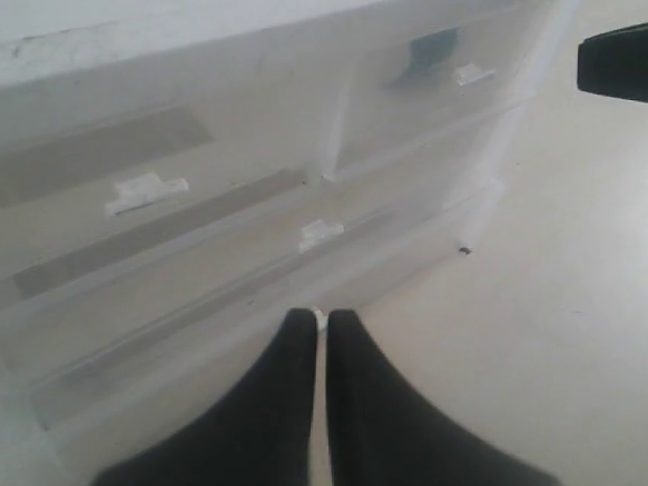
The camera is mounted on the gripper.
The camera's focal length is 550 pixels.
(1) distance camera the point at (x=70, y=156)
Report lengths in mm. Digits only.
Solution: 160
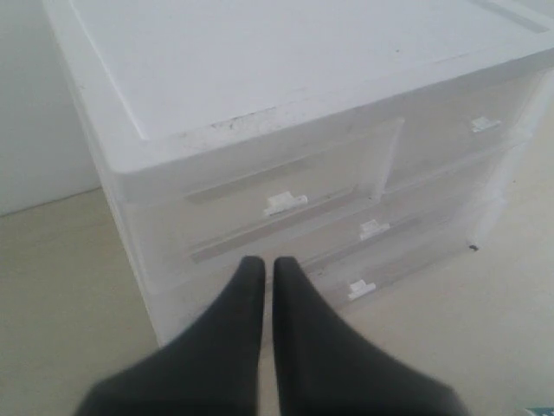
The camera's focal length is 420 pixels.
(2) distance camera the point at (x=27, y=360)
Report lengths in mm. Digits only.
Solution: 376
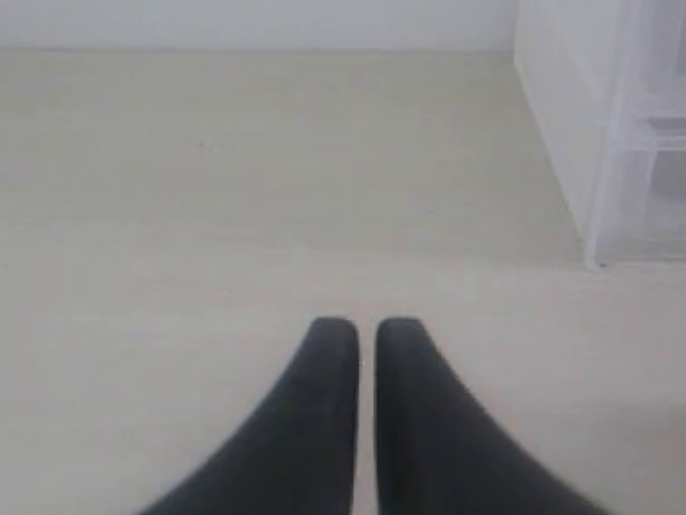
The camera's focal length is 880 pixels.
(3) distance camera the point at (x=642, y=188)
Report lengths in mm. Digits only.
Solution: 440
